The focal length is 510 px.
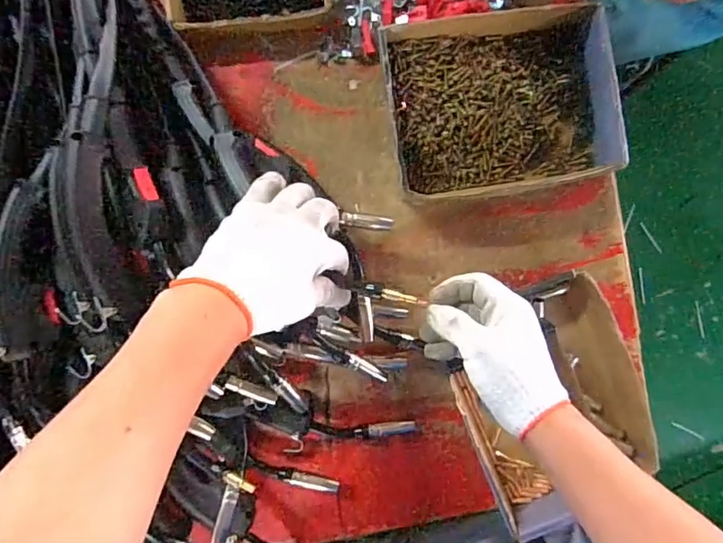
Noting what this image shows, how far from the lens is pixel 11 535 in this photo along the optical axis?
0.270m

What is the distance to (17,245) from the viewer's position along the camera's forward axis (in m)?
0.514

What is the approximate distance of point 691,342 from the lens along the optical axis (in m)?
1.344

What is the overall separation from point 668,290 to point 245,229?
132.2cm

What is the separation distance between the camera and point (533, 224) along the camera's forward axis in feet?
1.941

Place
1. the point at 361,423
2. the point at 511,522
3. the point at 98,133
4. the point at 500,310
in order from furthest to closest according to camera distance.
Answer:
the point at 361,423
the point at 511,522
the point at 98,133
the point at 500,310

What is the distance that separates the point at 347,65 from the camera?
589mm

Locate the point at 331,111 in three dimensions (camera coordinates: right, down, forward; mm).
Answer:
(-33, -190, 600)

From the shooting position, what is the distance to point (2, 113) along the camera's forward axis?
1.812 feet

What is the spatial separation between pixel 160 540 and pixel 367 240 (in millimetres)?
375

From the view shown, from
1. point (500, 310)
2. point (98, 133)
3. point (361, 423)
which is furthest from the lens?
point (361, 423)

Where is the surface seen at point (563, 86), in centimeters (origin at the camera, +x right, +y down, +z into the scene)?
(24.2, -22.2, 56.9)

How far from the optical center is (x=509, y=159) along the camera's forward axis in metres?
0.573

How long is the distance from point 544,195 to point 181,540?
0.549m

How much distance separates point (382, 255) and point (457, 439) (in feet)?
0.781

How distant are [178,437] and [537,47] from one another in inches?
20.88

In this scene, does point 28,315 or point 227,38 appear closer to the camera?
point 28,315

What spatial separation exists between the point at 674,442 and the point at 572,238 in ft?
3.779

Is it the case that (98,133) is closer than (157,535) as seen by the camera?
Yes

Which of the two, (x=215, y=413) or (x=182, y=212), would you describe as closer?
(x=182, y=212)

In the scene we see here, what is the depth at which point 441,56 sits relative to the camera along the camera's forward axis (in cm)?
55.8

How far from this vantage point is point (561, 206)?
58.8cm

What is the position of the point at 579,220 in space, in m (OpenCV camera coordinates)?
(0.267, -0.062, 0.588)
